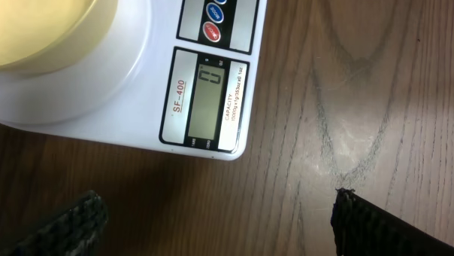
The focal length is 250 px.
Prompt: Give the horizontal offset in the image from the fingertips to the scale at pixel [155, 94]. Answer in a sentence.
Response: To line the gripper up with the scale at pixel [155, 94], it needs to move 0.044 m left.

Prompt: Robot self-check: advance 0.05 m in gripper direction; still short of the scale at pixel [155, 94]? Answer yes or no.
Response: Yes

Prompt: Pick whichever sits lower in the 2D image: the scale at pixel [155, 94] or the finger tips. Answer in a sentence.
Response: The finger tips are lower in the 2D image.

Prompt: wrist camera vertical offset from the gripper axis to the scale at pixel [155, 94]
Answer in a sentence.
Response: The up/down offset of the scale at pixel [155, 94] from the tool axis, in the end effector's frame, is 0.015 m up.

